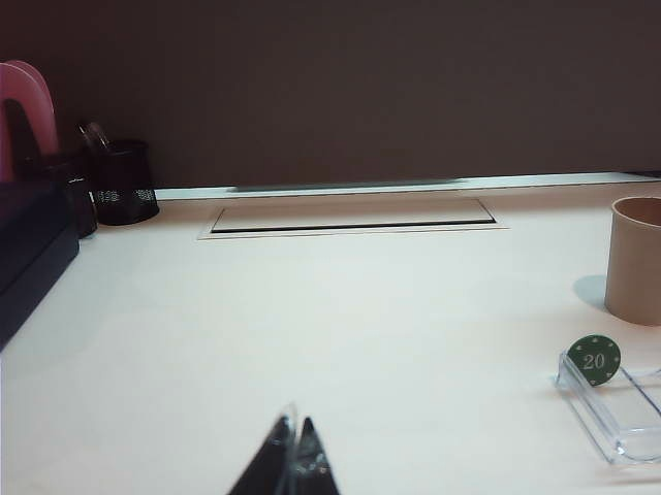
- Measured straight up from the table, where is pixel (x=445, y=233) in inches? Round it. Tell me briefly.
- It's 0 in up.
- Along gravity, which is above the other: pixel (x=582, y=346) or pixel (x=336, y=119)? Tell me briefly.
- Pixel (x=336, y=119) is higher.
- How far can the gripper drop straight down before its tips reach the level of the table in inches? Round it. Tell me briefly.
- I'd estimate 6 in.
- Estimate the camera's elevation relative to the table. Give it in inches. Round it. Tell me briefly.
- The camera is at 9 in.
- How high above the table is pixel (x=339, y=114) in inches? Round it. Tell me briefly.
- It's 5 in up.
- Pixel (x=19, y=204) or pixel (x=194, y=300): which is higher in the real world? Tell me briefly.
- It's pixel (x=19, y=204).
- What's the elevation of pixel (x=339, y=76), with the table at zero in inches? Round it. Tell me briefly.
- Its height is 7 in.
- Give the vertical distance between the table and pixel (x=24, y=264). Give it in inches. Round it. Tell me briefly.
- Its height is 2 in.
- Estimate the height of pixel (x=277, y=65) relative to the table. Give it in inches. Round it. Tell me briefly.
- Its height is 8 in.
